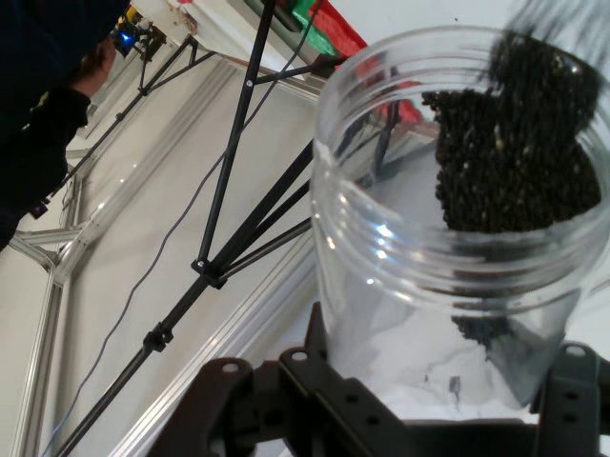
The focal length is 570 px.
> How far into the scene is pixel (110, 345), counting from the camera? Round it. Say it as you would aloud.
one hundred ninety-five centimetres
> Tell me the distance between pixel (110, 345) and pixel (55, 261). Round it. Say it as you would aloud.
one hundred eighteen centimetres
> Find the distance between pixel (55, 261) and the camera. Round it. Say it as you would aloud.
two hundred ninety-three centimetres
> Would you say pixel (30, 249) sits under 200 centimetres away from the camera?
nope
> Tell me the distance between pixel (140, 211) and pixel (150, 417). Round it. Say it as you would aloud.
one hundred sixty-four centimetres
> Depth of pixel (213, 279) from the viewer? Round it. Say it as you would aloud.
ninety-one centimetres
> Estimate the distance between the camera and pixel (150, 417). Round it. Say it as you would aloud.
one hundred seventeen centimetres
> depth of pixel (175, 172)
Round it. Say it as you would aloud.
two hundred sixty-five centimetres
